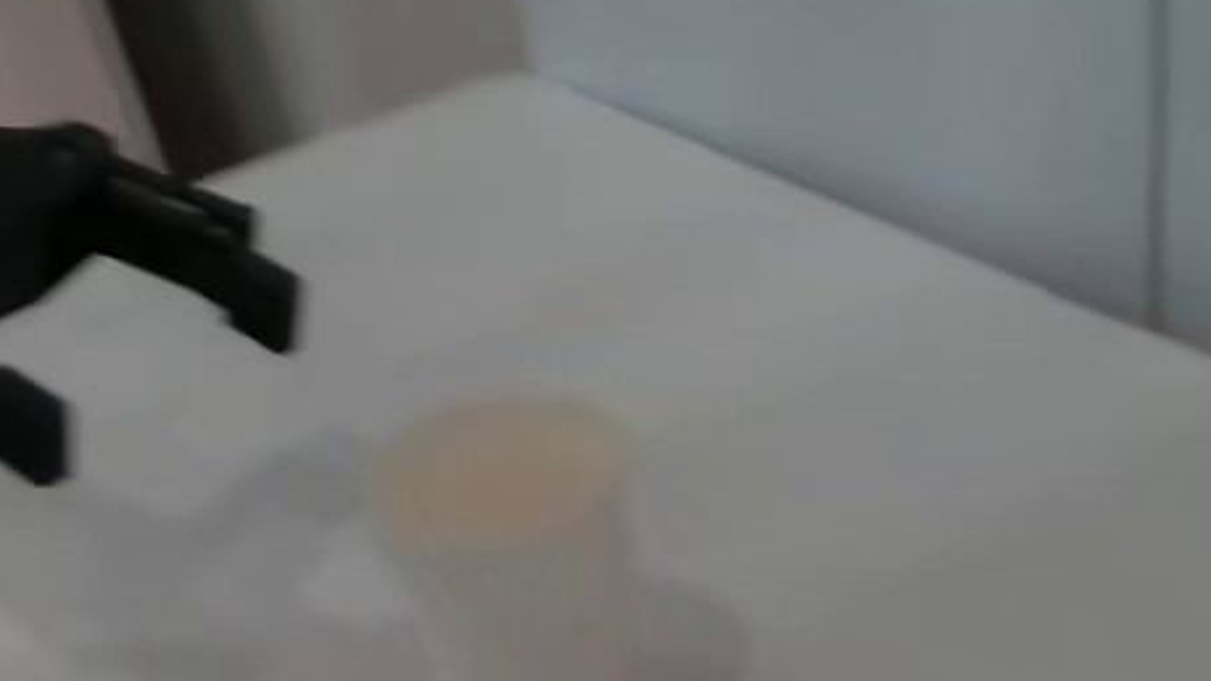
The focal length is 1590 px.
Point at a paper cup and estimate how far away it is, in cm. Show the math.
Location: (497, 497)
Edges: (414, 588), (633, 569)
Size in pixels = √((633 - 414)² + (588 - 569)²) = 220 px
Physical size ≈ 6.1 cm
Depth = focal length × physical size / size in pixels = 1590 × 6.1 / 220 = 44.1 cm
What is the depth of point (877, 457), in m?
0.543
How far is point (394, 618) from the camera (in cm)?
50.6
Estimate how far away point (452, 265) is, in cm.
72.0
